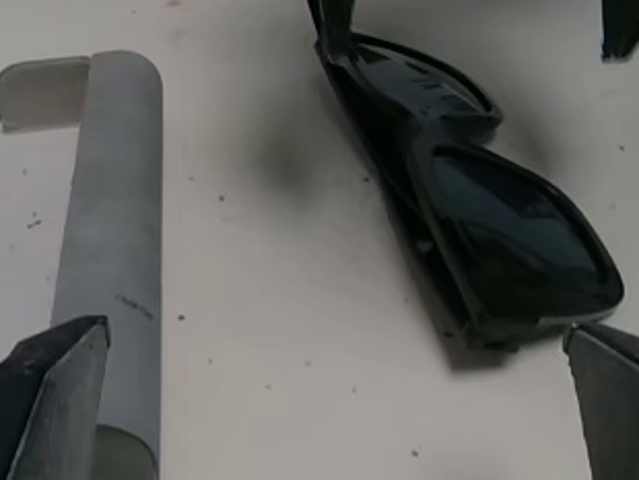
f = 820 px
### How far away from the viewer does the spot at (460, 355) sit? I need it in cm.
About 19.8 cm.

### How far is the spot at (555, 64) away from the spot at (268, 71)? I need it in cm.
About 10.6 cm, straight-line.

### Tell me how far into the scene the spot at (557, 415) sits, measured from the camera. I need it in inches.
Its depth is about 7.2 in.

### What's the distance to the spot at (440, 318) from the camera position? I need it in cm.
20.8 cm, roughly.

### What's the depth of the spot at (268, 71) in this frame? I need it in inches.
I'd say 12.2 in.

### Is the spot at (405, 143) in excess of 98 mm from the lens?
yes

